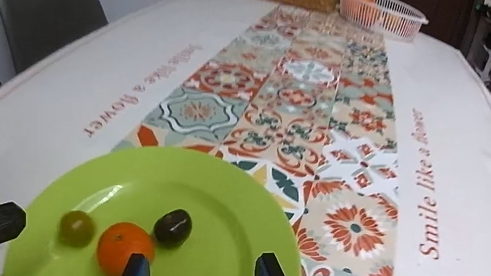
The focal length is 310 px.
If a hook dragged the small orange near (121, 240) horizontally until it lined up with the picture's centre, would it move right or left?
Right.
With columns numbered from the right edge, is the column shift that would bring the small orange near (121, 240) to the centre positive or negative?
Negative.
